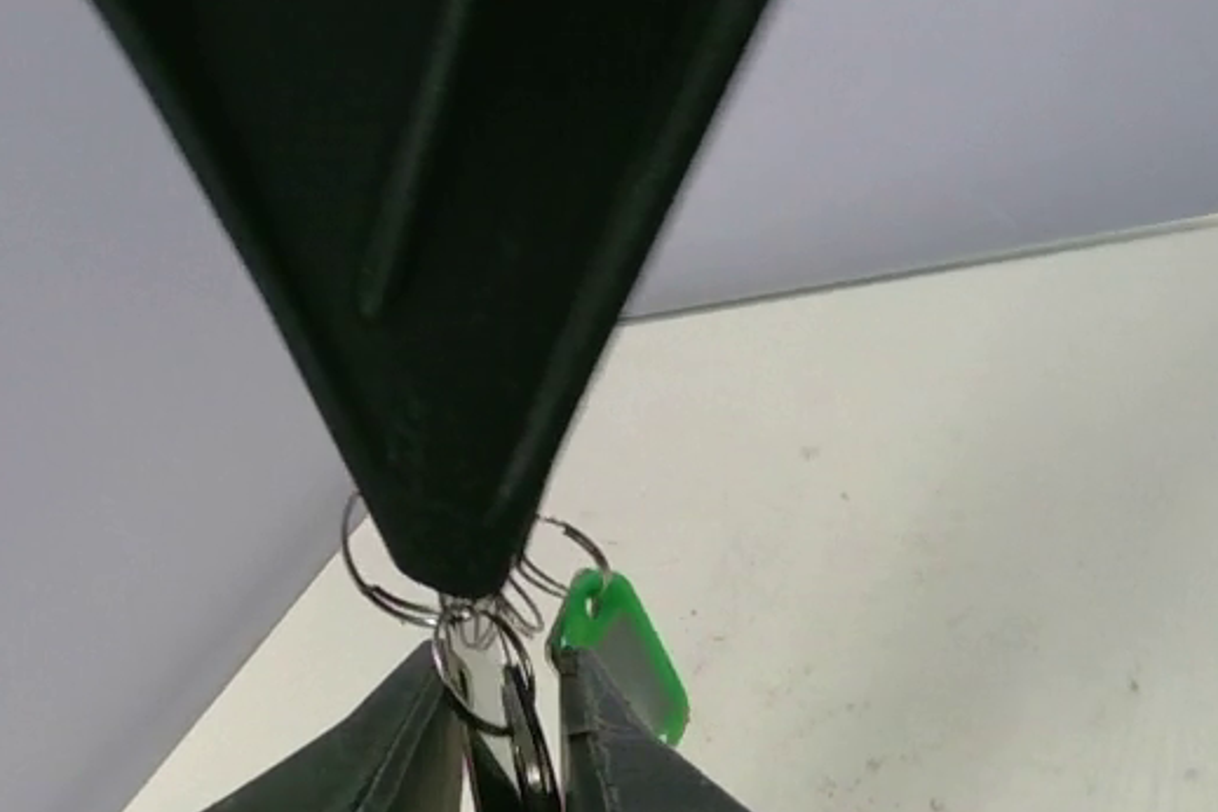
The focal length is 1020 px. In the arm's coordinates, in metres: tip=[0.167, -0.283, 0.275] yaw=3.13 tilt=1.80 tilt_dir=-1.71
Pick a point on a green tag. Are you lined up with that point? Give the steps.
Green tag: at (630, 641)
Spot straight below the gripper: below the picture
Error right in the picture ≈ 0.003 m
Error up in the picture ≈ 0.044 m
Picture right, in the arm's axes = (cos(yaw), sin(yaw)) = (cos(3.13), sin(3.13)) = (-1.000, 0.012)
Picture up, in the arm's axes = (-sin(yaw), cos(yaw)) = (-0.012, -1.000)
Move = error right * picture right + error up * picture up = 0.003 * (-1.000, 0.012) + 0.044 * (-0.012, -1.000) = (-0.004, -0.044) m
Target = tip + move = (0.167, -0.283) + (-0.004, -0.044) = (0.163, -0.327) m
Distance to move = sqrt((-0.004)^2 + (-0.044)^2) = 0.044 m
Lined up (within 0.02 m)? 0.044 >= 0.02, so no
